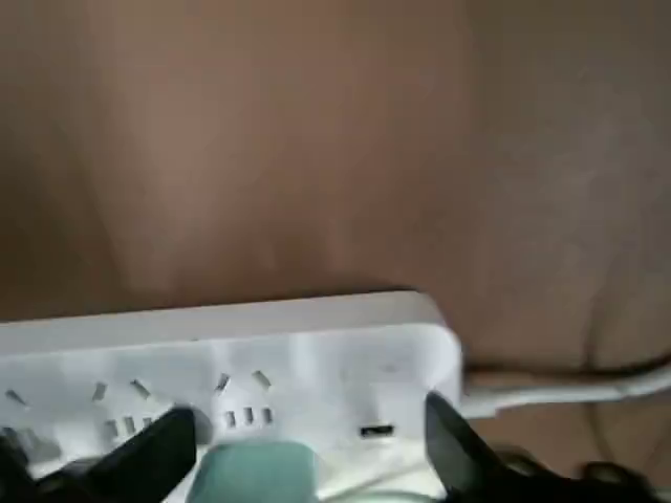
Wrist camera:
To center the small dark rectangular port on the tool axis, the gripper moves 1 inch right and 0 inches down.
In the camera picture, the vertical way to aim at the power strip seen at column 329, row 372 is up.
